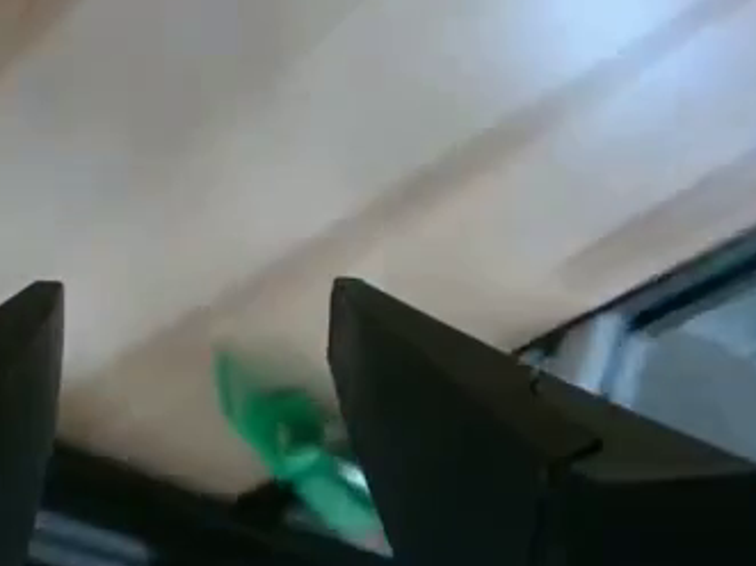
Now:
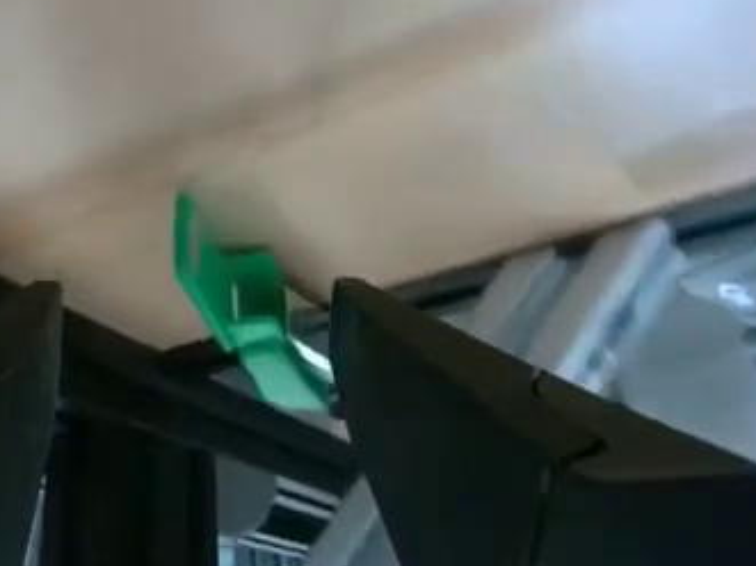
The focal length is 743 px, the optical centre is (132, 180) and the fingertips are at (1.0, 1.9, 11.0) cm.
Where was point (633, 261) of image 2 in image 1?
[595, 355]
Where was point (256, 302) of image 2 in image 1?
[300, 435]
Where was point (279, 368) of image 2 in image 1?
[329, 489]
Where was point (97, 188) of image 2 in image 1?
[150, 362]
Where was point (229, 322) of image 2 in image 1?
[279, 456]
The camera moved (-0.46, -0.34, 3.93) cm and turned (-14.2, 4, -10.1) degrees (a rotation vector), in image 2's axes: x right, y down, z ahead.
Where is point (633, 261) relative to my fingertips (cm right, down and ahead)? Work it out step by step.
Match in image 1: (595, 355)
Lens distortion: small
With the camera's turn undone = (595, 355) rotated by (14.2, -4, 10.1) degrees = (491, 233)
Parallax in x = 491 - 633 = -142 px
Pixels from centre = 491 - 132 = 359 px
Depth = (focal length × move right - pixels from centre × move ahead) / parallax = (743 × (-0.46) - 359 × 3.93) / (-142) = (-341.78 - 1410.87) / (-142) = -1752.65 / (-142) = 12.3 cm
Right of the camera = (x - centre x) × depth / focal length = (633 - 132) × 12.3 / 743 = 8.3 cm
Down from the camera = (y - centre y) × depth / focal length = (261 - 180) × 12.3 / 743 = 1.3 cm
Offset = (right, down, depth) - fingertips = (8.3, 1.3, 12.3) - (1.0, 1.9, 11.0) = (7.3, -0.6, 1.3) cm
If I closed now, would that point be between the fingertips? no
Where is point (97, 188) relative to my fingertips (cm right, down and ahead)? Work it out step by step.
Match in image 1: (150, 362)
Lens distortion: small, but the point shifts too little to triangulate reliably
Depth ≈ 14.1 cm
Right of the camera = (x - centre x) × depth / focal length = (97 - 132) × 14.1 / 743 = -0.7 cm
Down from the camera = (y - centre y) × depth / focal length = (188 - 180) × 14.1 / 743 = 0.2 cm
Offset = (right, down, depth) - fingertips = (-0.7, 0.2, 14.1) - (1.0, 1.9, 11.0) = (-1.7, -1.7, 3.1) cm
If I closed now, would that point be between the fingertips? no
